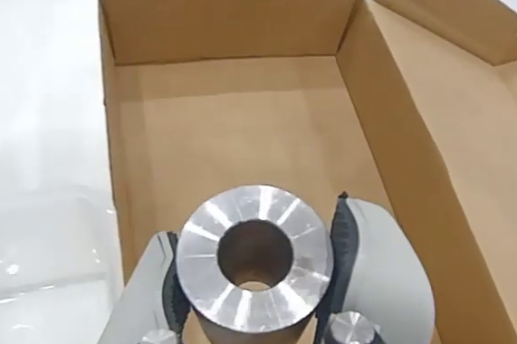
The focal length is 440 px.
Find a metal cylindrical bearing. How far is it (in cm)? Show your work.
Position in the image: (231, 241)
Edges: (221, 193), (296, 341)
Apparent size = sqrt((296 - 221)**2 + (341 - 193)**2) = 166 px
Actual size ~ 4.3 cm
Distance = focal length * actual size / apparent size = 440 * 4.3 / 166 = 11.4 cm
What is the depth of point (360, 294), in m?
0.10
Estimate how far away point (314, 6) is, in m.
0.36
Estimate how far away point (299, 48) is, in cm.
39.9
